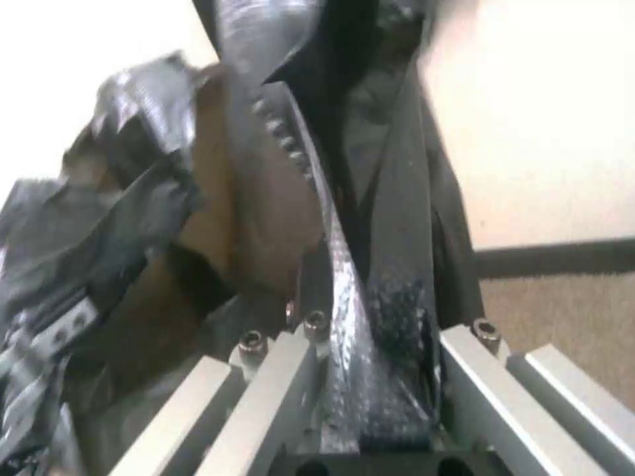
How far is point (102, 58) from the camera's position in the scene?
0.499 metres

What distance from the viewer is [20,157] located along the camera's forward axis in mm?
691

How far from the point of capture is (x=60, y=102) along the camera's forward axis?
574mm

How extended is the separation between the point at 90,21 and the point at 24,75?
0.643ft

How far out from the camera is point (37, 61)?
0.528 meters

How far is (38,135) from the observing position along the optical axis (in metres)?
0.639

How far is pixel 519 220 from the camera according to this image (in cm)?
51.1

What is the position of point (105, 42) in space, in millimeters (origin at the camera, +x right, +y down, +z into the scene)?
(-320, -221, 480)

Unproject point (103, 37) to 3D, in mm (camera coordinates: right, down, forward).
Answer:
(-321, -225, 476)

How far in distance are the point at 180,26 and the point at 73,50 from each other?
8.01 inches

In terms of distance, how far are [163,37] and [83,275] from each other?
39.2 cm

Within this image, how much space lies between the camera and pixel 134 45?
0.474m

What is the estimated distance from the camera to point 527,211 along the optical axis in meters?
0.499

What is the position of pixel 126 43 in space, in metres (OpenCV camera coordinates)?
(-0.285, -0.217, 0.475)

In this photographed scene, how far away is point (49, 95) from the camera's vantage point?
56.8 cm

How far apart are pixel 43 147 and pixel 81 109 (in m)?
0.166
